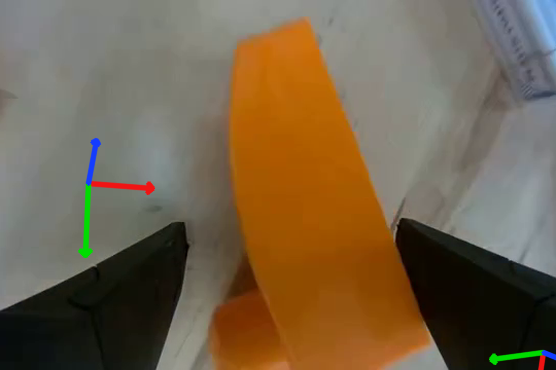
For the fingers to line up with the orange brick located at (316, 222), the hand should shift 0.2cm right.
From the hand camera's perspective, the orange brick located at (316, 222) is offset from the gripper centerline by 1.6cm up.
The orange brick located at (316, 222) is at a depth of 8.5cm.
